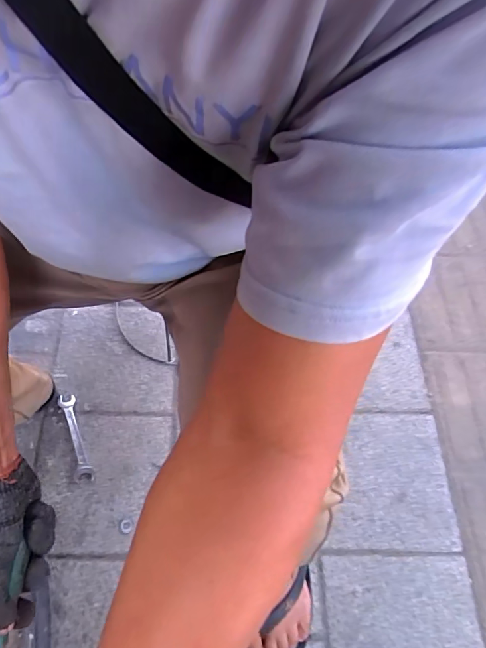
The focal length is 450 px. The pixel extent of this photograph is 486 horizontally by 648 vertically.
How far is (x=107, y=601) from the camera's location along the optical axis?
0.672 m

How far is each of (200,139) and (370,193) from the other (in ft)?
0.317

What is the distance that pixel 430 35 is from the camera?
0.158 m

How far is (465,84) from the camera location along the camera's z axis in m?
0.167

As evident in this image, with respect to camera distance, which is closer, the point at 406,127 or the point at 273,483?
the point at 406,127

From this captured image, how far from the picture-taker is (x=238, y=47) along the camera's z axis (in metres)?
0.180

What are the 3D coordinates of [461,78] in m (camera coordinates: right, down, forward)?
(0.073, -0.082, 0.166)

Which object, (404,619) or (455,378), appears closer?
(404,619)

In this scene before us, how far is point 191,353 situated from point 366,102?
0.259m

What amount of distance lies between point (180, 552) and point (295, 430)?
0.086m

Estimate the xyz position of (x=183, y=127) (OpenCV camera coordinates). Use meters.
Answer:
(-0.030, -0.095, 0.225)

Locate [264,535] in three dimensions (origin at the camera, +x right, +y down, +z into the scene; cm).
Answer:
(1.1, 10.5, 21.4)

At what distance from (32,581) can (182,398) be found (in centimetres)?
20.8

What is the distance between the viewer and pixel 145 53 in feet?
0.648

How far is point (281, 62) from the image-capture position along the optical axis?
0.178 m

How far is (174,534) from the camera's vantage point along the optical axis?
220 millimetres

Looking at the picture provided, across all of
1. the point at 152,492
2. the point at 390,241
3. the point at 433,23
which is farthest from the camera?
the point at 152,492

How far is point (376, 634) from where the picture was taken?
2.220 ft

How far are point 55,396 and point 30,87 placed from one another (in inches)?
27.47

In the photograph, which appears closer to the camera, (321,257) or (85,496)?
(321,257)

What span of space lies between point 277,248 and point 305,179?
28mm

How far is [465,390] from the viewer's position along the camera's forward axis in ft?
2.920

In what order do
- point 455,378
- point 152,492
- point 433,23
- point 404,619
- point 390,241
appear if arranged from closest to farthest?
point 433,23
point 390,241
point 152,492
point 404,619
point 455,378
